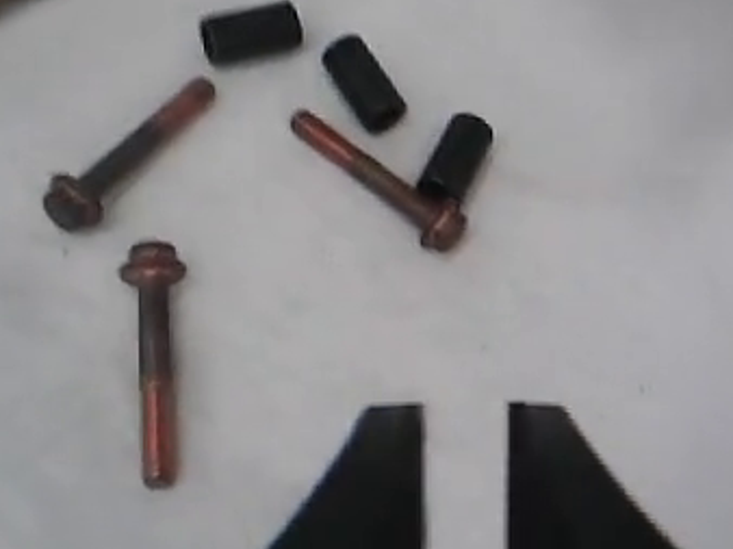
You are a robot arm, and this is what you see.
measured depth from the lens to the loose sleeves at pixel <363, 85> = 0.393m
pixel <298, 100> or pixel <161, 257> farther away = pixel <298, 100>
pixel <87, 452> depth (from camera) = 0.337m
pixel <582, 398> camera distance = 0.365m
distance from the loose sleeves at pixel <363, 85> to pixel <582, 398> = 0.138m
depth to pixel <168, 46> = 0.406m
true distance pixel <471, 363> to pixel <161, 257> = 0.108m
